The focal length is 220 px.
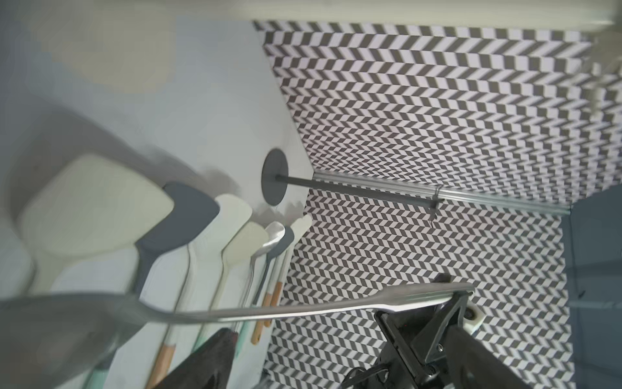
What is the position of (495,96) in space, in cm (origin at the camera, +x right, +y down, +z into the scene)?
(34.9, -21.5, 45.1)

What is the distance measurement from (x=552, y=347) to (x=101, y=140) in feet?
3.782

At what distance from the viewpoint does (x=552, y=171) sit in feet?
2.045

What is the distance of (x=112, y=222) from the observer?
249 millimetres

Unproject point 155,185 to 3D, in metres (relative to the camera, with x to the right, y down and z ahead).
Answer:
(-0.226, -0.026, 0.285)

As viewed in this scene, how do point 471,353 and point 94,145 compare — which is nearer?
point 471,353

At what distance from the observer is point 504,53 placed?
1.234 feet

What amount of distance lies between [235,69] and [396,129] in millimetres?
410

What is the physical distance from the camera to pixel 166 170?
1.025 feet

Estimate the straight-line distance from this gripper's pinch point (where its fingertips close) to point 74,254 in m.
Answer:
0.288

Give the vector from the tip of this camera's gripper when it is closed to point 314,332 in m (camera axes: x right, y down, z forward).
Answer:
(-0.047, 0.372, 0.682)

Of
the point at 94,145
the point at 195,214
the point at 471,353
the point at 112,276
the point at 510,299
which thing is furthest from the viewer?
the point at 510,299

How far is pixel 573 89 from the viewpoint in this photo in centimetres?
40.7

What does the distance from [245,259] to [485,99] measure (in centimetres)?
63.9

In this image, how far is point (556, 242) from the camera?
0.762 metres

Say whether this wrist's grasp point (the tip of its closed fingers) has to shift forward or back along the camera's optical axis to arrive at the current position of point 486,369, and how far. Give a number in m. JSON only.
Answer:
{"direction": "back", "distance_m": 0.026}

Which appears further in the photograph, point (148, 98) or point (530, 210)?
point (530, 210)

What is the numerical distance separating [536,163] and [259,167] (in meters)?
0.761

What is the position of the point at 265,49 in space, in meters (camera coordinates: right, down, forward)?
(-0.130, -0.311, 0.458)

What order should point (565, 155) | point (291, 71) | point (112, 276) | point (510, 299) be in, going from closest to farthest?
point (112, 276)
point (291, 71)
point (565, 155)
point (510, 299)

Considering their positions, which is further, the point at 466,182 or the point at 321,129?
the point at 466,182

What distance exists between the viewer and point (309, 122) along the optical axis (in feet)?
2.086

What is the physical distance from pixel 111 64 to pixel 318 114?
0.434 metres

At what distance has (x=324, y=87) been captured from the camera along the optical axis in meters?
0.513

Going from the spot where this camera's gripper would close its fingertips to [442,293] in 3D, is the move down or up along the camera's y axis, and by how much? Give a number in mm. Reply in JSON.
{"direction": "down", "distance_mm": 37}

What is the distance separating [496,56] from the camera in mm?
384

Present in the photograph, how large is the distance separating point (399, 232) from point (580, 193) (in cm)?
56.9
